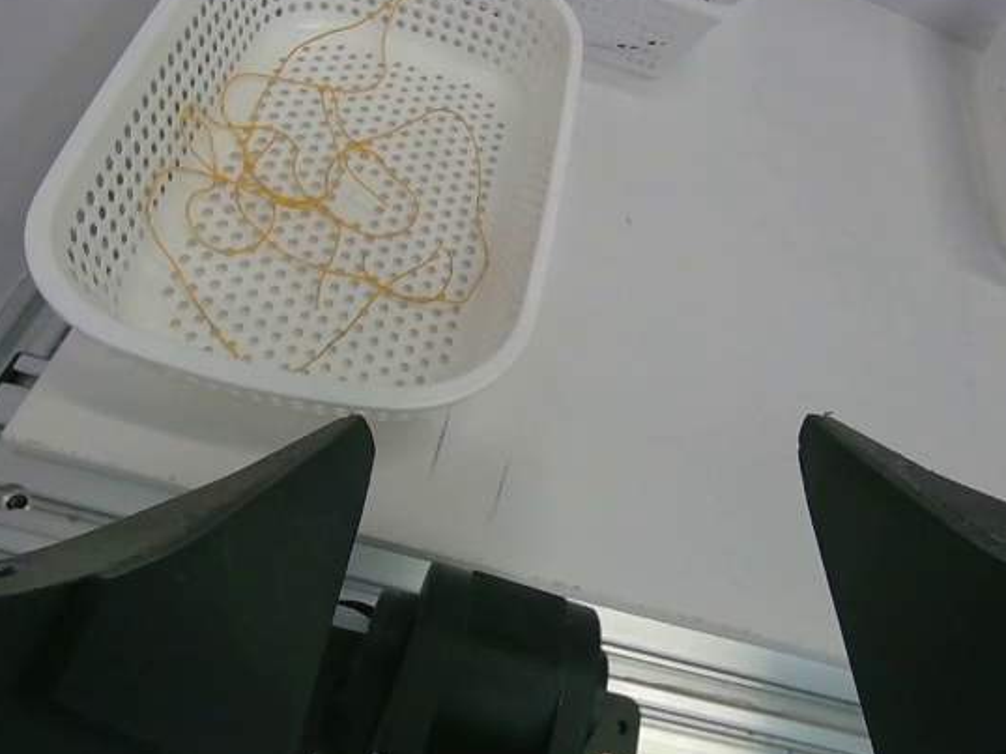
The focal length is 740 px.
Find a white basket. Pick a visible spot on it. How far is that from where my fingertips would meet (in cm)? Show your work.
Where the fingertips would meet: at (583, 427), depth ≈ 14.9 cm
White basket: at (485, 45), depth ≈ 55.8 cm
Forward = object depth − fingertip depth = 55.8 − 14.9 = 40.9 cm
Right of the fingertips ≈ -8.0 cm
Down from the fingertips ≈ -24.4 cm
Straight-line distance = √(forward² + right² + down²) = √(40.9² + (-8.0)² + (-24.4)²) = 48.3 cm
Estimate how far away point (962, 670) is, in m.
0.084
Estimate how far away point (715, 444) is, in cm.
48.4
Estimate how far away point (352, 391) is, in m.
0.340
